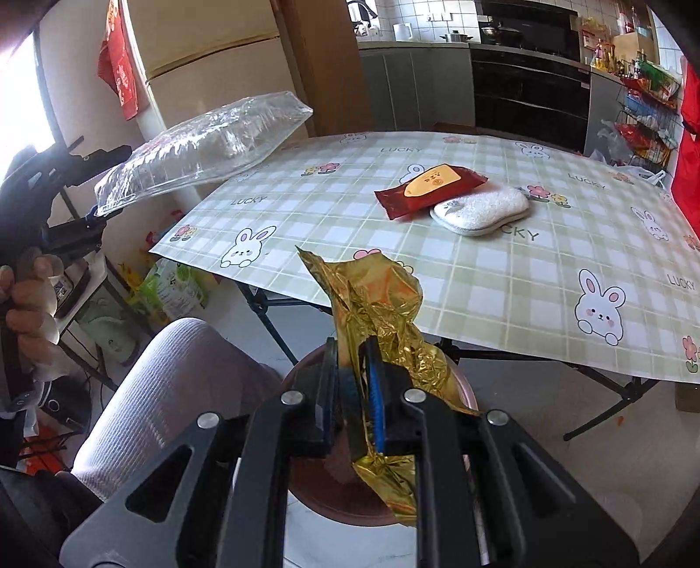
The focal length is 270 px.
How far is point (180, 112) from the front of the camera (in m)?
0.514

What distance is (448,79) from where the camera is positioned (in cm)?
154.7

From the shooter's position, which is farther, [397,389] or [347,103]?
[347,103]

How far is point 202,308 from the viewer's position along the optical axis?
1.045 metres

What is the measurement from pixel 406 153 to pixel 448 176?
207mm

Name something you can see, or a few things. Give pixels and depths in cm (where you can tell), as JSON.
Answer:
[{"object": "round brown bin", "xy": [324, 494], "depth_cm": 24.0}, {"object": "crumpled gold foil wrapper", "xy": [376, 315]}, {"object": "table", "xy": [481, 280], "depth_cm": 25.9}, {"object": "red packet", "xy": [431, 188], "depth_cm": 34.9}]

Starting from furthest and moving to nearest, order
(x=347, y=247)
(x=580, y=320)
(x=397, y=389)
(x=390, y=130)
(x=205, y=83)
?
(x=390, y=130) > (x=205, y=83) > (x=347, y=247) > (x=580, y=320) > (x=397, y=389)

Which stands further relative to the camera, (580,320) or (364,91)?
(364,91)

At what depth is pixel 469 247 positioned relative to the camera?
0.295 metres

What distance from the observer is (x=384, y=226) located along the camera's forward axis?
0.350 meters

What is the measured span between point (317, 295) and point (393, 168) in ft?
1.022

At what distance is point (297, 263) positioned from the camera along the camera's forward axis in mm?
336

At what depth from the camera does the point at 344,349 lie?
0.112 metres

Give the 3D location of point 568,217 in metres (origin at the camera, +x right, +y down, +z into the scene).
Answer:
(0.326, -0.093, 0.296)

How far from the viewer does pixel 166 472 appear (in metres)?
0.041

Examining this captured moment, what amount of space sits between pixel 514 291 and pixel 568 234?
154 mm

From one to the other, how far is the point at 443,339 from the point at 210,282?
1117 mm

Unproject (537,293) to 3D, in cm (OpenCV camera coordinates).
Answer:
(19.4, 1.4, 23.1)
